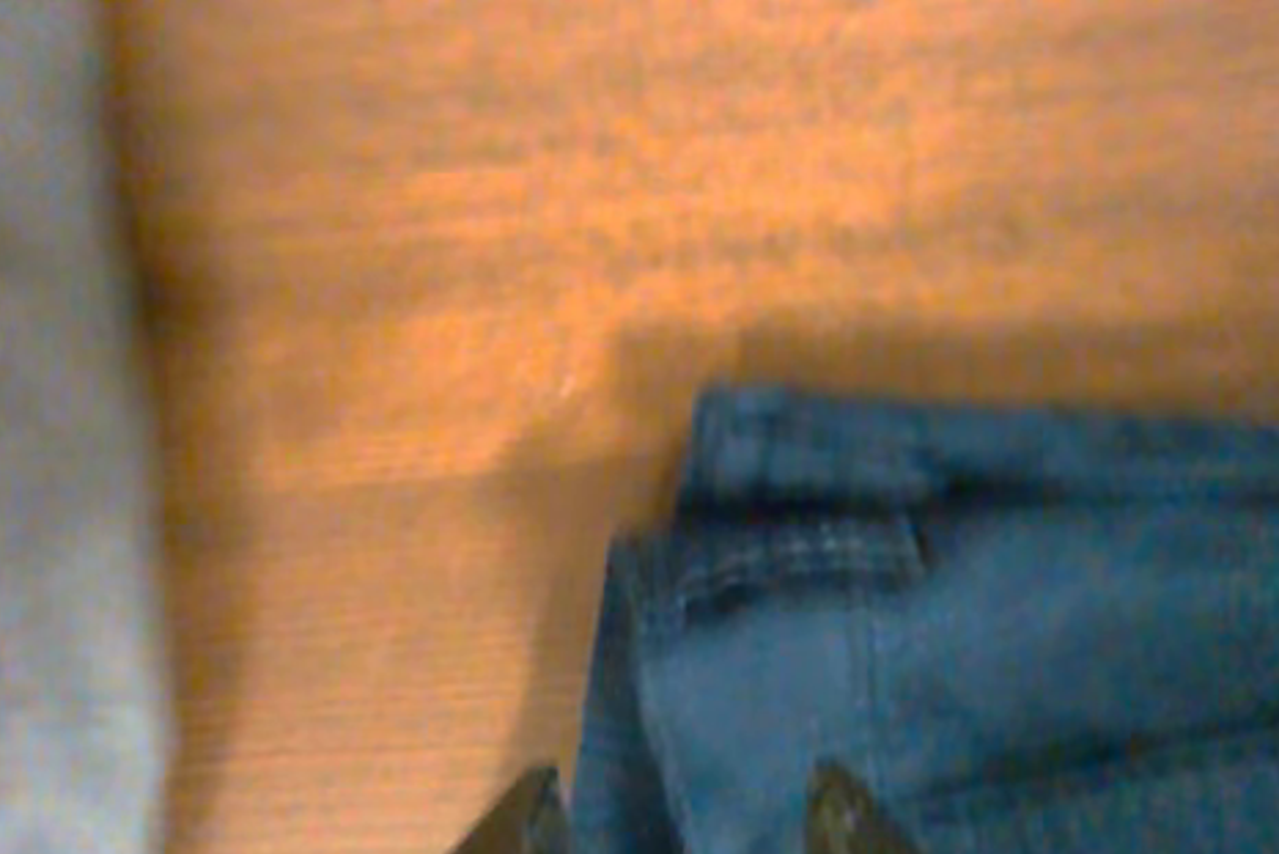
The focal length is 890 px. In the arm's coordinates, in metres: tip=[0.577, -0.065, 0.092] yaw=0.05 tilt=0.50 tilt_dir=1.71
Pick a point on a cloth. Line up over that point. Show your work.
Cloth: at (1165, 643)
Going straight down, the gripper lands at: (710, 683)
Gap right in the image ≈ 0.091 m
Gap up in the image ≈ 0.007 m
Image right, in the arm's axes = (cos(yaw), sin(yaw)) = (cos(0.05), sin(0.05)) = (0.999, 0.050)
Image up, in the arm's axes = (-sin(yaw), cos(yaw)) = (-0.050, 0.999)
Move = gap right · image right + gap up · image up = 0.091 · (0.999, 0.050) + 0.007 · (-0.050, 0.999) = (0.091, 0.012) m
Target = tip + move = (0.577, -0.065) + (0.091, 0.012) = (0.668, -0.053) m
Length of the move = √(0.091² + 0.012²) = 0.092 m
Lined up before the move (within 0.02 m)? 0.092 ≥ 0.02, so no
